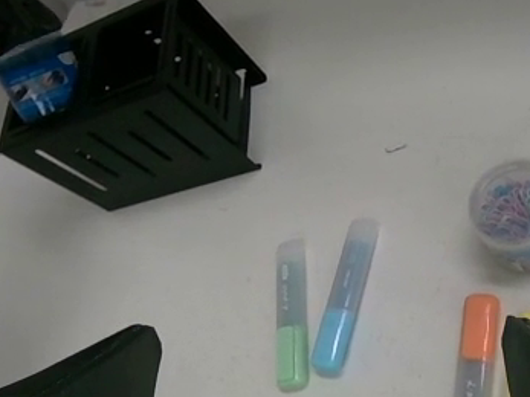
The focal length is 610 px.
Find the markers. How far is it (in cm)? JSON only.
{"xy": [344, 298], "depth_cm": 44.7}
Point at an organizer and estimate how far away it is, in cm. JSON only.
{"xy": [142, 100], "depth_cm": 45.5}
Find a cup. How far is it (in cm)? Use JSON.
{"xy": [523, 213], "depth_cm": 37.1}
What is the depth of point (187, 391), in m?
0.493
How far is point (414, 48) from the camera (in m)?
0.521
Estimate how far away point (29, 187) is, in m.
0.703
